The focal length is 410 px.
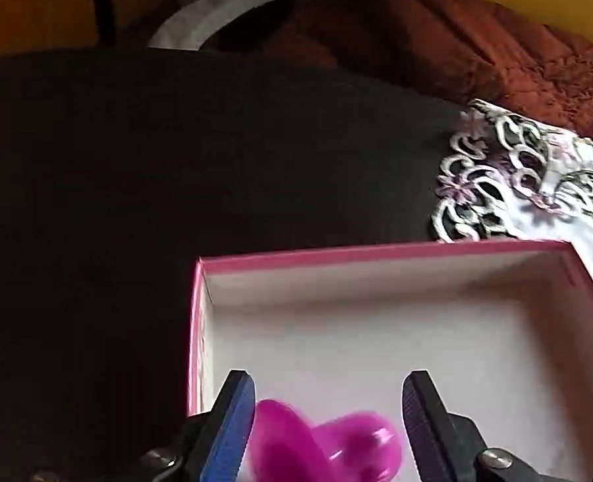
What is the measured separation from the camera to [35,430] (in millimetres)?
141

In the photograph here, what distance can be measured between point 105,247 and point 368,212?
5.91 inches

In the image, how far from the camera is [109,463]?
0.445ft

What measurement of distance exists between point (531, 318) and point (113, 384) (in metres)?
0.204

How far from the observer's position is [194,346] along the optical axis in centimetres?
14.1

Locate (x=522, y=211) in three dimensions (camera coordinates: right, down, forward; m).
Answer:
(0.147, -0.022, 0.235)

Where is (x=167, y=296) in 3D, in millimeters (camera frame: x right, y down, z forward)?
(-63, 26, 189)

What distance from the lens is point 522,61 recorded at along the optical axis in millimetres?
496

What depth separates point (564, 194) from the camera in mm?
250

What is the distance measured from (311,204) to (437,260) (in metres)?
0.085

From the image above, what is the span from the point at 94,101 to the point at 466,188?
310 millimetres

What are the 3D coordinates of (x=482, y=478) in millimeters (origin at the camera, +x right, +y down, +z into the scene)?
(36, 46, 63)

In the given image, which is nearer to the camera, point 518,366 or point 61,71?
point 518,366

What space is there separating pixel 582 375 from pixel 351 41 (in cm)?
55.7

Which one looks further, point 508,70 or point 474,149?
point 508,70

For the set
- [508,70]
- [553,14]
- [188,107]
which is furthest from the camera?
[553,14]

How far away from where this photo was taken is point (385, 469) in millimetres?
112

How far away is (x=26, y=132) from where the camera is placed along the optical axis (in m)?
0.288

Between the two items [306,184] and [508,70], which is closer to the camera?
[306,184]

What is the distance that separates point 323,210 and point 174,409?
133 mm

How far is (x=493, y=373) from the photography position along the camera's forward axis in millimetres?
161

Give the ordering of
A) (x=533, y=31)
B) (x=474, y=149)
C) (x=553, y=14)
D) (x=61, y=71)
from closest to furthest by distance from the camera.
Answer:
(x=474, y=149)
(x=61, y=71)
(x=533, y=31)
(x=553, y=14)

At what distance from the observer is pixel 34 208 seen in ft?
0.753
